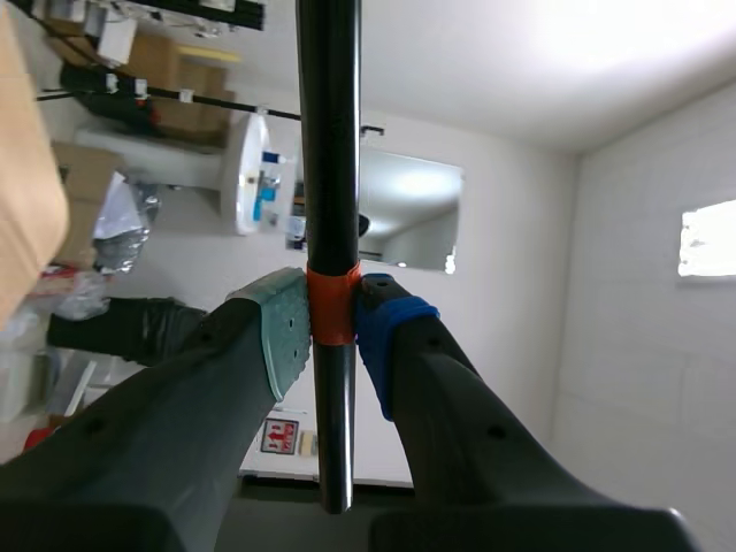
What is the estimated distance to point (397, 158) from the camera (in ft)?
8.29

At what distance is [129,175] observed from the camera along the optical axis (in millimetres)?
1906

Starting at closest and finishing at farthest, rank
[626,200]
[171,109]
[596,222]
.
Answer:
[171,109]
[626,200]
[596,222]

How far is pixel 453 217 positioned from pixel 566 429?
1379 mm

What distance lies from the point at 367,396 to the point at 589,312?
1317 mm

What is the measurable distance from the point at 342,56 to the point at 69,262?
1.98 meters

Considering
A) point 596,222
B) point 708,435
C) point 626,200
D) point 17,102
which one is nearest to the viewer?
point 17,102

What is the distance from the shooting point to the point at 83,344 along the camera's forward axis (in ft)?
6.33

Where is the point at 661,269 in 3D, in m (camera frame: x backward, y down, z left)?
(-2.025, -0.017, -1.304)

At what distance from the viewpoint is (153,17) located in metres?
1.61

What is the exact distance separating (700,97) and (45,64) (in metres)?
2.65

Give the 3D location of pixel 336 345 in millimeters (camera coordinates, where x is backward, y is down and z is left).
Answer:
(-124, 20, 11)

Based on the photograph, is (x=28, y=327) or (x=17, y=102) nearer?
(x=17, y=102)

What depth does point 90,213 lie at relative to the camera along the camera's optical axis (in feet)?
5.56

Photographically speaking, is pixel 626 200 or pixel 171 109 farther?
pixel 626 200

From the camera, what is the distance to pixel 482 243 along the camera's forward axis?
8.619ft

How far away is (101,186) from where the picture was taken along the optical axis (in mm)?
1723

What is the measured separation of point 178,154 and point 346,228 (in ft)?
7.14

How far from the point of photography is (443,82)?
205.9cm

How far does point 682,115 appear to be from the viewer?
201.5 centimetres

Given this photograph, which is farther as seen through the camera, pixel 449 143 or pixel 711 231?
pixel 449 143

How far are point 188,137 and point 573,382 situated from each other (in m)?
2.43

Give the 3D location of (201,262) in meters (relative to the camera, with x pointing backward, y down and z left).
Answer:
(-2.268, -0.054, 0.874)
